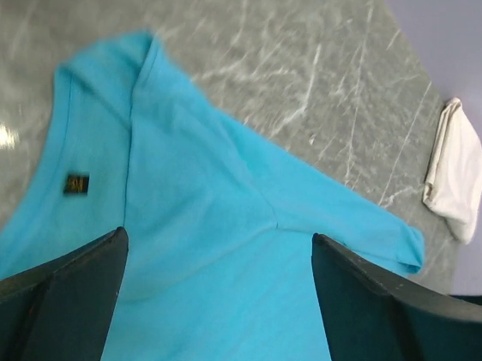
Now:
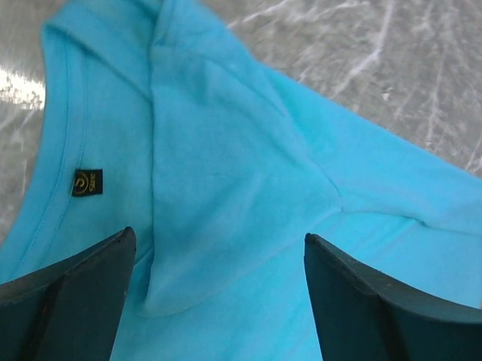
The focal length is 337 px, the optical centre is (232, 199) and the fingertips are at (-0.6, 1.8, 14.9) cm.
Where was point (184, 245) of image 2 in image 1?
[147, 243]
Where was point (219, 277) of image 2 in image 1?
[176, 271]
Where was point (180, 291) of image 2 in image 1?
[143, 280]
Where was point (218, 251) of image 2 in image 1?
[175, 250]
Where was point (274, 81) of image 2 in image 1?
[224, 122]
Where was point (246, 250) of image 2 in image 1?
[198, 251]
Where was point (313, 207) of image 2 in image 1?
[253, 221]
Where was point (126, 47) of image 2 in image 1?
[114, 88]
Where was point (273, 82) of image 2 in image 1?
[223, 123]
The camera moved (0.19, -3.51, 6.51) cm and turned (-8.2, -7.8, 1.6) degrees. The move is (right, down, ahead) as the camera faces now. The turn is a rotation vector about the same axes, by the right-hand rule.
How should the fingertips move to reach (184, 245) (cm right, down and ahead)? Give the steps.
Same point in image 1: (147, 243)
Lens distortion: small
Corrected for the turn = (147, 243) rotated by (8.2, 7.8, -1.6) degrees = (196, 196)
Parallax in y = 196 - 245 = -49 px
Pixels from centre = 196 - 199 = -3 px
Depth = (focal length * move down - pixels from centre * move ahead) / parallax = (337 * (-3.51) - (-3) * 6.51) / (-49) = (-1182.87 - (-19.53)) / (-49) = -1163.34 / (-49) = 23.7 cm
Right of the camera = (x - centre x) * depth / focal length = (184 - 232) * 23.7 / 337 = -3.4 cm
Down from the camera = (y - centre y) * depth / focal length = (245 - 199) * 23.7 / 337 = 3.2 cm
Offset = (right, down, depth) - fingertips = (-3.4, 3.2, 23.7) - (-0.6, 1.8, 14.9) = (-2.8, 1.4, 8.8) cm
Between the fingers? no
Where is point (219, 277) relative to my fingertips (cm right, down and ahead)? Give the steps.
Same point in image 1: (176, 271)
Lens distortion: small
Corrected for the turn = (176, 271) rotated by (8.2, 7.8, -1.6) degrees = (224, 222)
Parallax in y = 222 - 277 = -55 px
Pixels from centre = 222 - 199 = 23 px
Depth = (focal length * move down - pixels from centre * move ahead) / parallax = (337 * (-3.51) - 23 * 6.51) / (-55) = (-1182.87 - 149.73) / (-55) = -1332.6 / (-55) = 24.2 cm
Right of the camera = (x - centre x) * depth / focal length = (219 - 232) * 24.2 / 337 = -0.9 cm
Down from the camera = (y - centre y) * depth / focal length = (277 - 199) * 24.2 / 337 = 5.6 cm
Offset = (right, down, depth) - fingertips = (-0.9, 5.6, 24.2) - (-0.6, 1.8, 14.9) = (-0.3, 3.8, 9.3) cm
Between the fingers? no
